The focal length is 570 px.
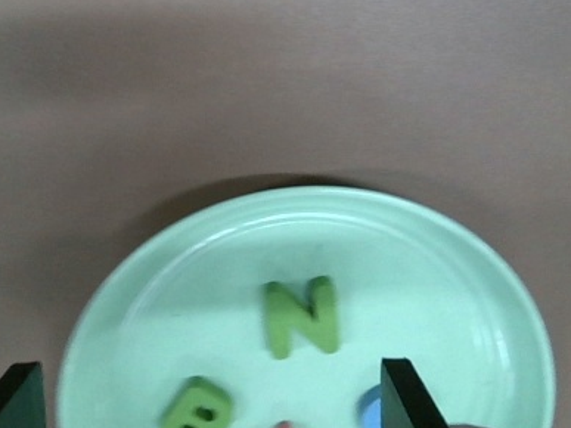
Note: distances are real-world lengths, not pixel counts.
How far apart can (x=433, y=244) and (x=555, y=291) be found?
6.7cm

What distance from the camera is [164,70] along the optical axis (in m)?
0.211

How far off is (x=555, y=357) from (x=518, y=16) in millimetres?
151

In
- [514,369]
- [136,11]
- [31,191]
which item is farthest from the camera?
[514,369]

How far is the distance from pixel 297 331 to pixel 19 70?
6.06 inches

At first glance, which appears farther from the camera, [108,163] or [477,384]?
[477,384]

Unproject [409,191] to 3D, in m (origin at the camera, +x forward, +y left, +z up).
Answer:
(0.235, -0.050, 0.010)

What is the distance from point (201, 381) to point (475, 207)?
0.448 feet

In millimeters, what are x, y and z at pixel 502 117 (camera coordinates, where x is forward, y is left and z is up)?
(227, -85, 38)

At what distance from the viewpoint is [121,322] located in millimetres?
232

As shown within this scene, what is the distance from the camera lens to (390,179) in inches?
9.16

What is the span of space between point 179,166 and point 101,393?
0.100 meters

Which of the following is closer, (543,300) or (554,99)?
(554,99)

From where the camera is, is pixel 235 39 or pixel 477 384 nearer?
pixel 235 39

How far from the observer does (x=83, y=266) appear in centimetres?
23.5

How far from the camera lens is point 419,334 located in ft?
0.828

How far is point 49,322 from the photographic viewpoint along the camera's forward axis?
243mm

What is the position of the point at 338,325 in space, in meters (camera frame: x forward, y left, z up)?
(0.243, -0.022, -0.046)

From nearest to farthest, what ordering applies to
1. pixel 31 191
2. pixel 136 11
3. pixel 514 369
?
pixel 136 11, pixel 31 191, pixel 514 369

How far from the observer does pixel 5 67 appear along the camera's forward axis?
0.206m

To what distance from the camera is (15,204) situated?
0.735ft

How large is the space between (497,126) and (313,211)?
0.264ft

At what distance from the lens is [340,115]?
222 mm
